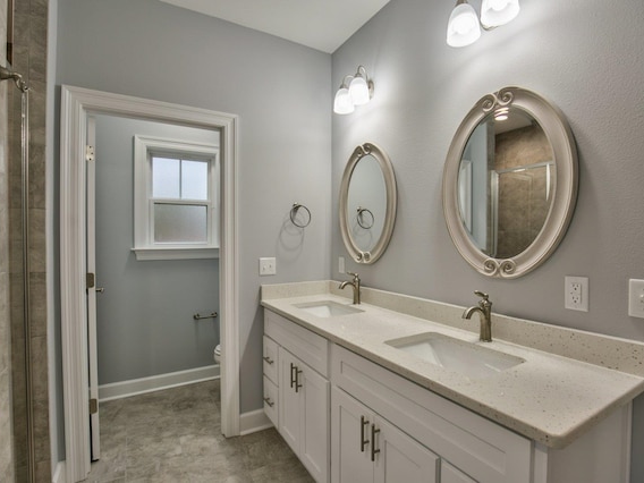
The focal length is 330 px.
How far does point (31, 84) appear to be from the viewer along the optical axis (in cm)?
154

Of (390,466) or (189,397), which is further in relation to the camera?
(189,397)

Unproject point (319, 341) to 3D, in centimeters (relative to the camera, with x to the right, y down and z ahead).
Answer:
(-1, 49, 162)

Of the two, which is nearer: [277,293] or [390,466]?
[390,466]

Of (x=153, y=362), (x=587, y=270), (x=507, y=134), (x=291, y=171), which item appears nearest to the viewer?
(x=587, y=270)

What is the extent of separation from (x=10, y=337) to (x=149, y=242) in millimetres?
1794

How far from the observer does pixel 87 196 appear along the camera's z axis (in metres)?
1.94

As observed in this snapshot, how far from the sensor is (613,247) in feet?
3.53

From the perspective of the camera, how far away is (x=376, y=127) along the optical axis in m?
2.12

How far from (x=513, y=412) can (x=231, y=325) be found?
179 cm

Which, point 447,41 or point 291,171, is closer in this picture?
point 447,41

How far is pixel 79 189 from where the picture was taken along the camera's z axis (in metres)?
1.81

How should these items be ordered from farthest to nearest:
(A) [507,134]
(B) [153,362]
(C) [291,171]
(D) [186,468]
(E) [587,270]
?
(B) [153,362] > (C) [291,171] > (D) [186,468] > (A) [507,134] > (E) [587,270]

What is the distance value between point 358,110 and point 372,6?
0.60m

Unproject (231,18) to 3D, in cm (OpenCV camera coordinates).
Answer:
(-58, -145, 218)

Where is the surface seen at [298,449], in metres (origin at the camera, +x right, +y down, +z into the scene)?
(-0.12, 1.12, 1.80)

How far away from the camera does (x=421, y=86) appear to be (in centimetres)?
180

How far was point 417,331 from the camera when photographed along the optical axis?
1539 millimetres

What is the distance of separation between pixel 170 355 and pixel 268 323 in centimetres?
130

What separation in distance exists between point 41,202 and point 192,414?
1769mm

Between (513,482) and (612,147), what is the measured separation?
105cm

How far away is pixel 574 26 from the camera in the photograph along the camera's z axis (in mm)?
1173

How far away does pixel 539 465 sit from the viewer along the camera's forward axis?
0.75 metres
